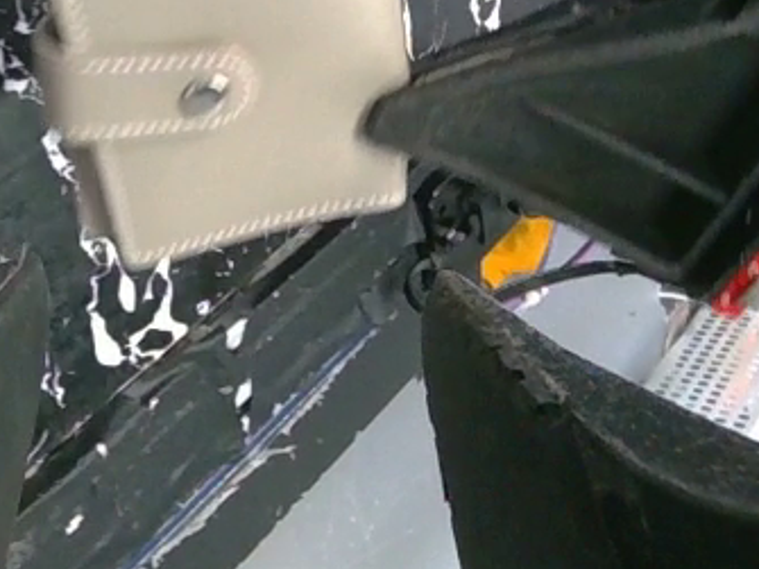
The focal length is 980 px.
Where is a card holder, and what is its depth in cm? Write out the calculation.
Position in the image: (220, 41)
Edge pixels: (40, 32), (402, 5)
Size in the image = sqrt((402 - 40)^2 + (32 - 5)^2) = 363 px
True size: about 7.7 cm
Distance from the camera = focal length * true size / size in the image = 980 * 7.7 / 363 = 20.8 cm
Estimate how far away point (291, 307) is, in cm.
42.3
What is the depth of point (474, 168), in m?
0.23
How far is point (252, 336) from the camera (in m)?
0.41
